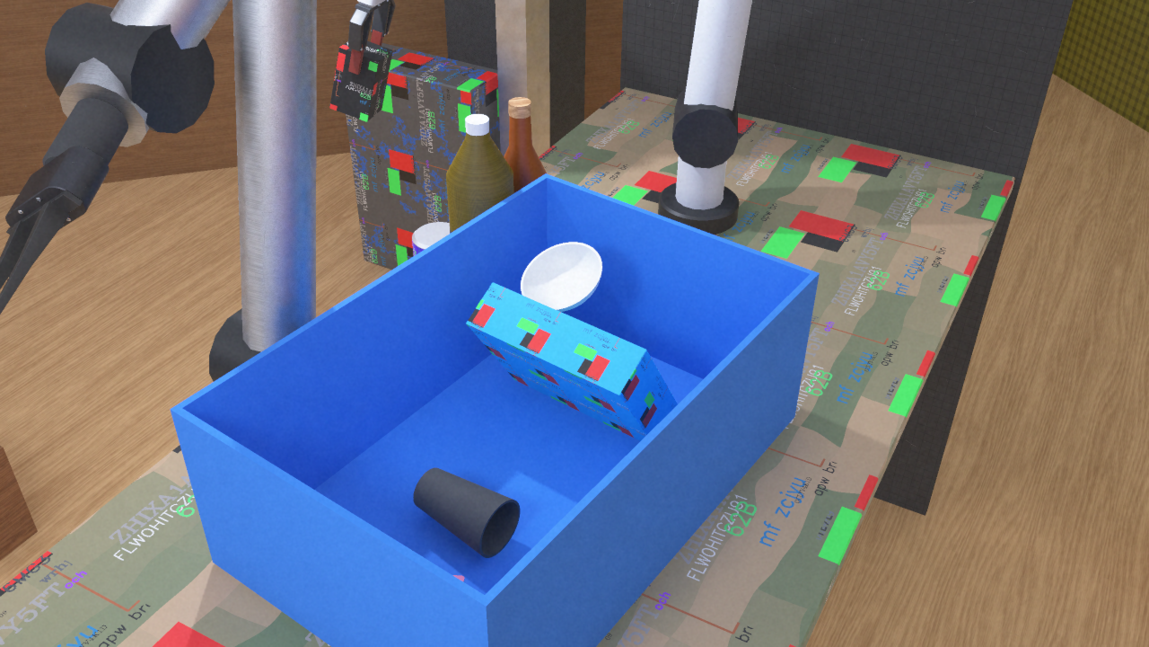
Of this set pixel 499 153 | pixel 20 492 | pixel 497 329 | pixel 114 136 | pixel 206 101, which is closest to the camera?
pixel 114 136

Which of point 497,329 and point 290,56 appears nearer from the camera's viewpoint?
point 290,56

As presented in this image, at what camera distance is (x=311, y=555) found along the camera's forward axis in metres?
1.01

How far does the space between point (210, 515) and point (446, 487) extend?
0.808 ft

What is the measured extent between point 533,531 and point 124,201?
2759mm

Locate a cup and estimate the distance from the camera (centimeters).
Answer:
(468, 510), 115.6 centimeters

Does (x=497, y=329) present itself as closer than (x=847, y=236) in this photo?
Yes

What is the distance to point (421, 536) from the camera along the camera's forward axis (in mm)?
1206

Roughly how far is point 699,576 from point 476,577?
242 millimetres

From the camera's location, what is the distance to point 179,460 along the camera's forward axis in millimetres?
1309

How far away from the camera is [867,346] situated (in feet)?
4.94

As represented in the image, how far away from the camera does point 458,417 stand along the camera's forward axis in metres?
1.37

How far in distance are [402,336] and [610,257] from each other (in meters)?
0.31

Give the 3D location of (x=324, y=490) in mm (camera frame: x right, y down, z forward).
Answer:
(-293, 195, 1263)

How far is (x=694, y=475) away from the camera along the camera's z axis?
1.15m

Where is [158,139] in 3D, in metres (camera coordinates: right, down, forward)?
(-1.375, -0.607, 3.563)

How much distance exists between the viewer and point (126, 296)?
10.051ft

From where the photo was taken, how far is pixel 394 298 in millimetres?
1258

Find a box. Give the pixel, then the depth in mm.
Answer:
[573,361], 1221 mm
